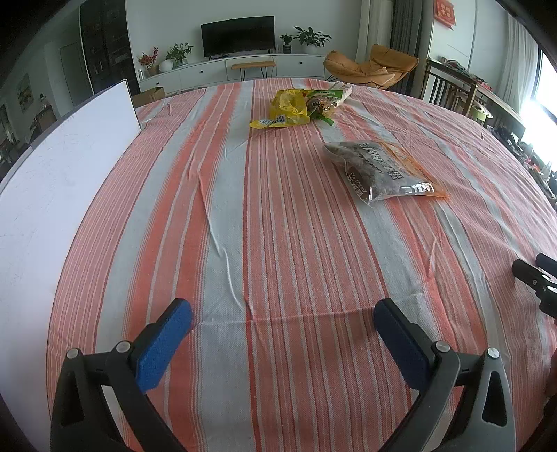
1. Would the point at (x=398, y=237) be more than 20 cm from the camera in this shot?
no
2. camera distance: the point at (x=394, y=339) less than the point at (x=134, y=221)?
yes
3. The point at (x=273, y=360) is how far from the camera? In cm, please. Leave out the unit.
10.1
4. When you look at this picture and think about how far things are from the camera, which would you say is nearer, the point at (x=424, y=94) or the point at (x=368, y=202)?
point at (x=368, y=202)
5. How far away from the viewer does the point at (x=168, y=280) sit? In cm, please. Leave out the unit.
12.8
